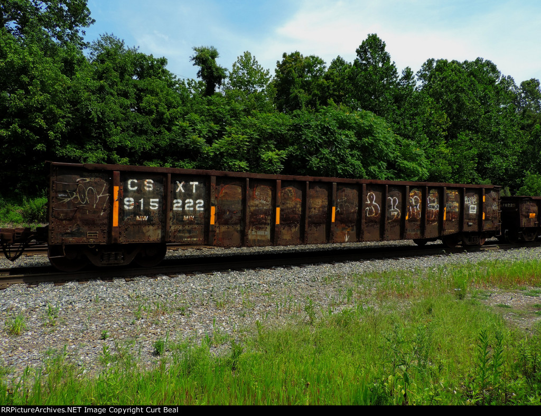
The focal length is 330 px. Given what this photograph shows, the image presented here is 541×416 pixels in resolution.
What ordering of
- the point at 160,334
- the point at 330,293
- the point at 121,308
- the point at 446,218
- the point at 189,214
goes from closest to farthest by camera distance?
the point at 160,334 < the point at 121,308 < the point at 330,293 < the point at 189,214 < the point at 446,218

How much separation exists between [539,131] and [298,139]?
28158 millimetres

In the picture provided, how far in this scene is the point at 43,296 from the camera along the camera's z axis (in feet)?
21.6

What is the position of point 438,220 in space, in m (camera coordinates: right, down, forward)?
(6.38, 0.49, 12.68)

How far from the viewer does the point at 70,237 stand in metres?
7.79

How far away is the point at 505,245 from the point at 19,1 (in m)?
34.8

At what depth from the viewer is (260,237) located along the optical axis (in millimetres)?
9836

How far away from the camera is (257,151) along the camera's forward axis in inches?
698

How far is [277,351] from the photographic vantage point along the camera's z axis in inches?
174

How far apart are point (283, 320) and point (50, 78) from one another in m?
20.9

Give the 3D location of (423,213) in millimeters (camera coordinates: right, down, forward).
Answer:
(5643, 204, 12266)

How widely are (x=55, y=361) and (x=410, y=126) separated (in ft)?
83.3

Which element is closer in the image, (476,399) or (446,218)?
(476,399)

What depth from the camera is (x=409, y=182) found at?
11.9m

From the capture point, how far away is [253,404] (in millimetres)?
3215

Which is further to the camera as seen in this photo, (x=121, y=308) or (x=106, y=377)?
(x=121, y=308)

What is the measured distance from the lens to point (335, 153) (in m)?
17.7

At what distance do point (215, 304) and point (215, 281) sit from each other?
157 centimetres

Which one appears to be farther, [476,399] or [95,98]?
[95,98]

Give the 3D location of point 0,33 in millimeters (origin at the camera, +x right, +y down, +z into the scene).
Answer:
(-16447, -10648, 20344)

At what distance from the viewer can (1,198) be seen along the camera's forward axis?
1992cm

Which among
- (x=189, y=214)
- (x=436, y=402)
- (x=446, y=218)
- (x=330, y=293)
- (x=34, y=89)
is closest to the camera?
(x=436, y=402)

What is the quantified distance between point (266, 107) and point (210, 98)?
15.8ft
